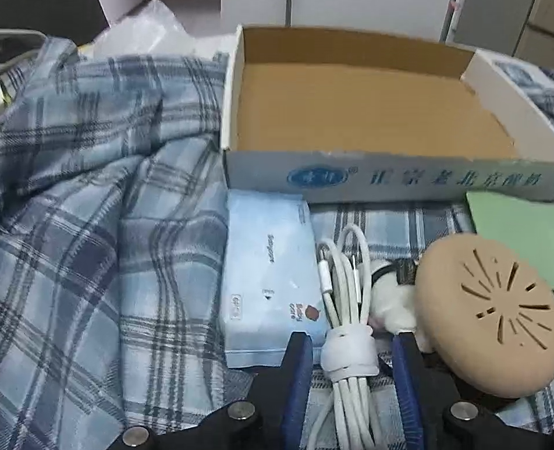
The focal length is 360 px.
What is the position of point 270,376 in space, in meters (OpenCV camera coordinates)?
(-0.003, 0.042, 0.094)

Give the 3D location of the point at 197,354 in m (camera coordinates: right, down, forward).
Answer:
(-0.034, 0.051, 0.136)

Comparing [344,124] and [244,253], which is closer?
[244,253]

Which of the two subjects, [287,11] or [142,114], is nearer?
[142,114]

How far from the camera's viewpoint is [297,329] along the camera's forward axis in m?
0.134

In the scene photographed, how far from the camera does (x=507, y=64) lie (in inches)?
15.42

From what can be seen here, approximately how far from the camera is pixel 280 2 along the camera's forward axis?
1168 millimetres

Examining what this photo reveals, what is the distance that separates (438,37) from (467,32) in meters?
0.138

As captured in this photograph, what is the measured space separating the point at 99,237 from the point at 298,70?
0.228 m

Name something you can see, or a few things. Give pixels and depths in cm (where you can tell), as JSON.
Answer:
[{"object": "tan round slotted disc", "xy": [494, 317], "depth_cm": 11.7}, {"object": "coiled white cable", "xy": [349, 381]}]

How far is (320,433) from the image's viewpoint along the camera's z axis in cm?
12.6

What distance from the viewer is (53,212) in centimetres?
18.0

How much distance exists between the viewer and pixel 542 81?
0.390 meters

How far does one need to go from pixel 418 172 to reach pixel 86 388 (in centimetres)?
19.6

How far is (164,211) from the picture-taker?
7.95 inches

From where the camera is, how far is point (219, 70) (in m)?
0.278

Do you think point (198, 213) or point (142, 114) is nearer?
point (198, 213)

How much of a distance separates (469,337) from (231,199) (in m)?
0.121
